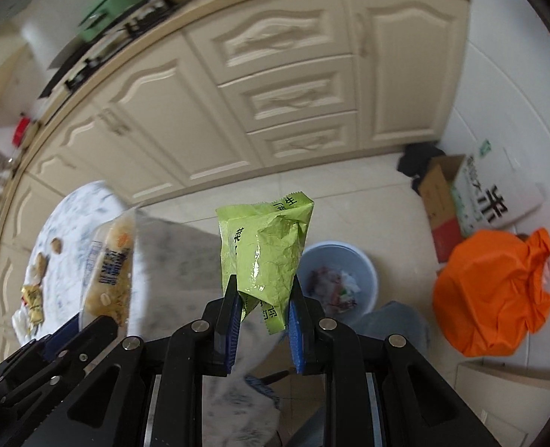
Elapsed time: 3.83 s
Seen from the camera, which is farther off, the crumpled green wrapper at pixel x=266, y=253 or the light blue trash bin at pixel x=341, y=276?
Answer: The light blue trash bin
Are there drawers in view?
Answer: Yes, there are.
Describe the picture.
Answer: A black gripper holds a crumpled green wrapper above a small bin in a kitchen with cream cabinets, beside a cloth-covered table.
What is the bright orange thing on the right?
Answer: A plastic bag.
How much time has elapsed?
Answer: 3.83 s
